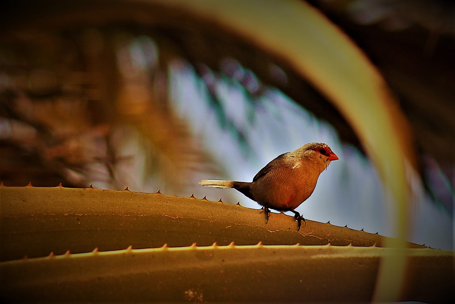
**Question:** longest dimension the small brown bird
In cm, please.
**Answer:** 9.7

